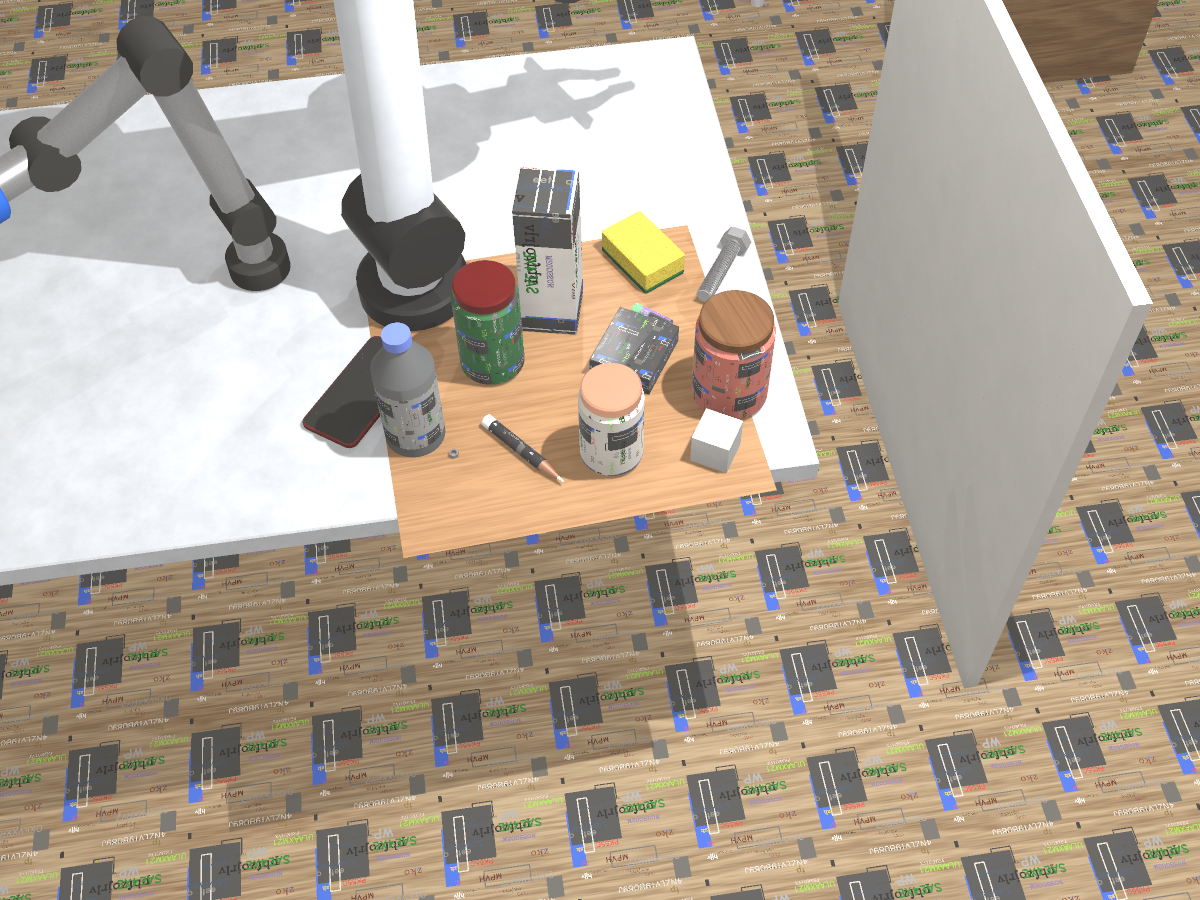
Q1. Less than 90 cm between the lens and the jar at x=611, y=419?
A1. No

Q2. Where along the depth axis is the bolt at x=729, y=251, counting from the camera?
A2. The z-distance from the camera to the bolt at x=729, y=251 is 171 cm.

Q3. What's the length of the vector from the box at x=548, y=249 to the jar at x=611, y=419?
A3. Between the box at x=548, y=249 and the jar at x=611, y=419, the distance is 22 cm.

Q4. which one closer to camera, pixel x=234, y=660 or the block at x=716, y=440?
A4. Weighing pixel x=234, y=660 against the block at x=716, y=440 for camera distance, the nearer is the block at x=716, y=440.

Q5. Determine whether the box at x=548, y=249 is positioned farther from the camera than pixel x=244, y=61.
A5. No

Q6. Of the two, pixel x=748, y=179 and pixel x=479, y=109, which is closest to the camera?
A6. Comparing pixel x=748, y=179 and pixel x=479, y=109, the smaller distance from the camera belongs to pixel x=479, y=109.

